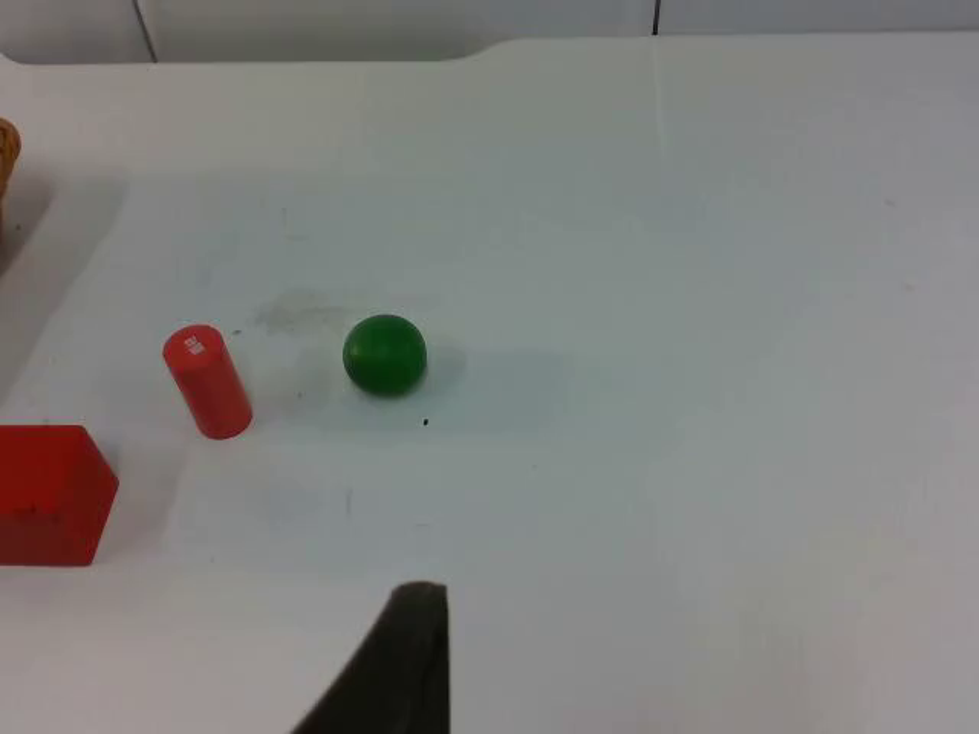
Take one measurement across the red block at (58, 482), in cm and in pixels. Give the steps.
Real size ≈ 6.5 cm
Edges: (58, 425), (58, 565)
Size in the image = 565 − 425 = 140 px
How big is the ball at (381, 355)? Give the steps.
Real size ≈ 4.2 cm
Edges: (343, 355), (426, 355)
Size in the image = 426 − 343 = 83 px
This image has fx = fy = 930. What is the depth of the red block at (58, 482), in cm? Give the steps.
Distance from the camera = focal length × real size ÷ size in the image = 930 × 6.5 ÷ 140 = 43.2 cm
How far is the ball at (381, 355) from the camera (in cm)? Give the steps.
Distance from the camera = focal length × real size ÷ size in the image = 930 × 4.2 ÷ 83 = 47.1 cm
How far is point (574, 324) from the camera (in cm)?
52.8
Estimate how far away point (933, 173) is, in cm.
60.1
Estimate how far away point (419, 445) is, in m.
0.478
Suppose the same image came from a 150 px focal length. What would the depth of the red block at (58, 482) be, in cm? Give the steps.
Distance from the camera = focal length × real size ÷ size in the image = 150 × 6.5 ÷ 140 = 7.0 cm
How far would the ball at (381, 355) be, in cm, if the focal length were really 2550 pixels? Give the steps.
Distance from the camera = focal length × real size ÷ size in the image = 2550 × 4.2 ÷ 83 = 129.0 cm
